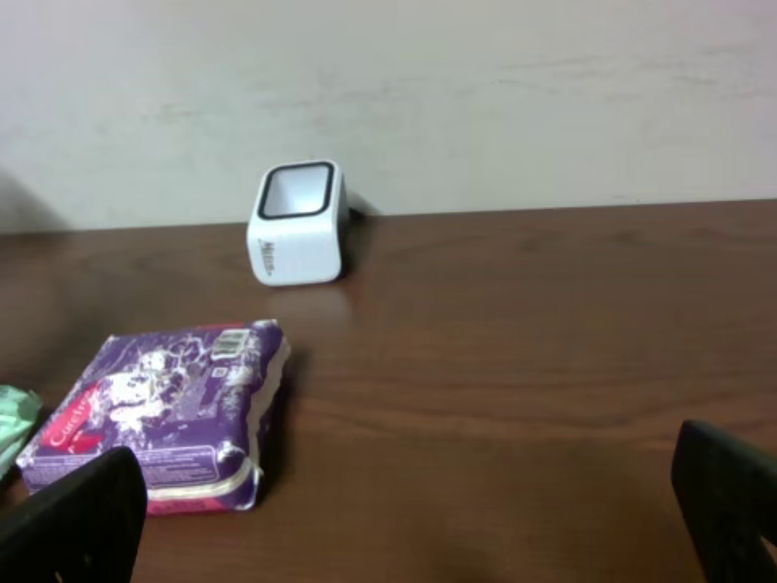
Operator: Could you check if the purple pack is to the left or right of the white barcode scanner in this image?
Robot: Left
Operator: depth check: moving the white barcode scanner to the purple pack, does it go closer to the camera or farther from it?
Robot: Closer
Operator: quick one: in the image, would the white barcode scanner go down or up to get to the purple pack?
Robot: Down
